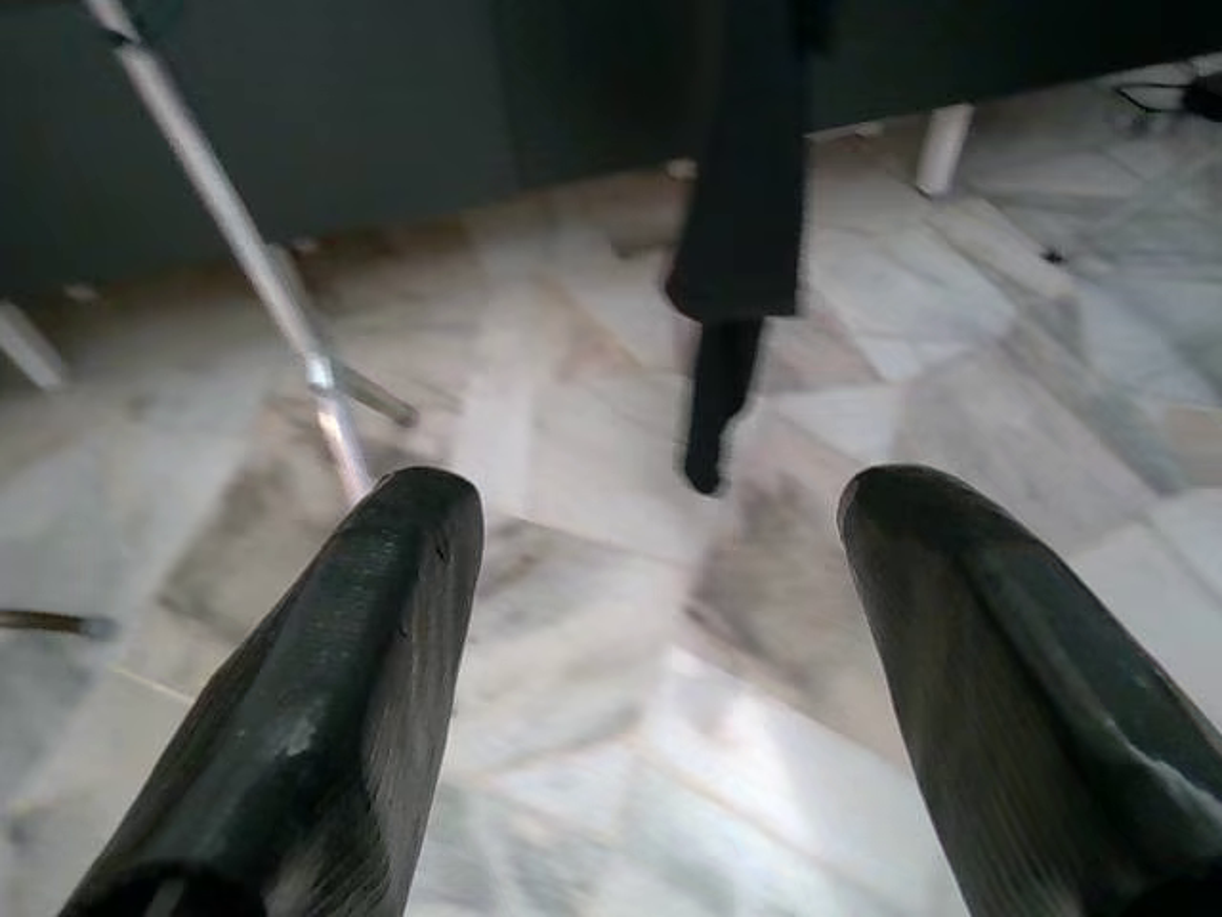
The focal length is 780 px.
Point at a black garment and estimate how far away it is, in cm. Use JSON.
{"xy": [766, 56], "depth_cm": 48.6}
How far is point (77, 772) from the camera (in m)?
0.818
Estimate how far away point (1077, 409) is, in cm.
103.0
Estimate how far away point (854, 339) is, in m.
1.153
